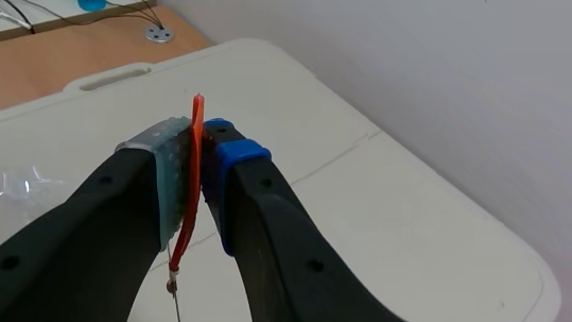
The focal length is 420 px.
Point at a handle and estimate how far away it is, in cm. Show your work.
Location: (99, 80)
Edges: (65, 91), (151, 64)
Span in pixels = sqrt((151 - 65)^2 + (91 - 64)^2) = 90 px
Actual span: about 12.7 cm
Depth = focal length * actual span / span in pixels = 420 * 12.7 / 90 = 59.3 cm
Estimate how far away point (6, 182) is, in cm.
42.4
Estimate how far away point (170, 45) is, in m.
1.013
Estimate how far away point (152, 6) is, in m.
1.130
